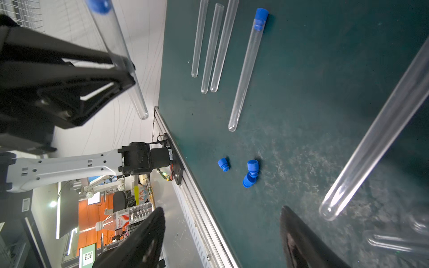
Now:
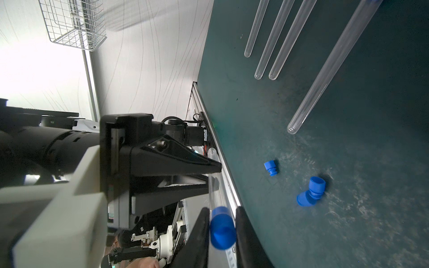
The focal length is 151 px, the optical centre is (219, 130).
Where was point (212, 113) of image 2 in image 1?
[175, 132]
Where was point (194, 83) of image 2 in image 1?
[156, 108]
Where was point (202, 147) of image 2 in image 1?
[169, 167]
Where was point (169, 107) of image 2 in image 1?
[132, 135]
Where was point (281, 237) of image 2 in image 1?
[240, 223]
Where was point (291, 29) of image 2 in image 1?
[219, 52]
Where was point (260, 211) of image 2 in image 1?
[223, 207]
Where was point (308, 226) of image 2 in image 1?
[256, 203]
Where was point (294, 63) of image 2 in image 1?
[226, 77]
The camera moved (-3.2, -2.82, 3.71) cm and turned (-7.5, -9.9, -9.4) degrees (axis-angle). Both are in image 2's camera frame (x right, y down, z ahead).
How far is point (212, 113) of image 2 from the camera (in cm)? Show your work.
Same point in image 1: (175, 132)
Lens distortion: small
Without the rotation = (175, 132) rotated by (7.5, 9.9, 9.4) degrees = (204, 108)
Parallax in x = 204 - 212 = -8 px, too small to triangulate
Depth by eye ≈ 48.1 cm
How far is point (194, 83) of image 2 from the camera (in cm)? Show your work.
Same point in image 1: (156, 108)
Lens distortion: small
Without the rotation = (156, 108) rotated by (7.5, 9.9, 9.4) degrees = (189, 81)
Parallax in x = 189 - 194 = -5 px, too small to triangulate
Depth by eye ≈ 67.3 cm
